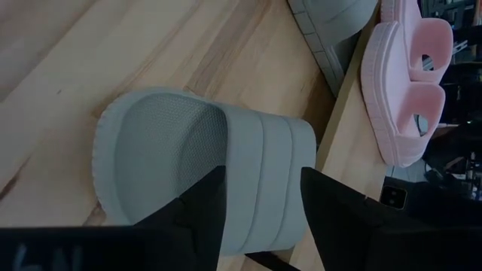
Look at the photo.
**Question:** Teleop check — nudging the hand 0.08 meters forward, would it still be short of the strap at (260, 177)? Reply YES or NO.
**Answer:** NO

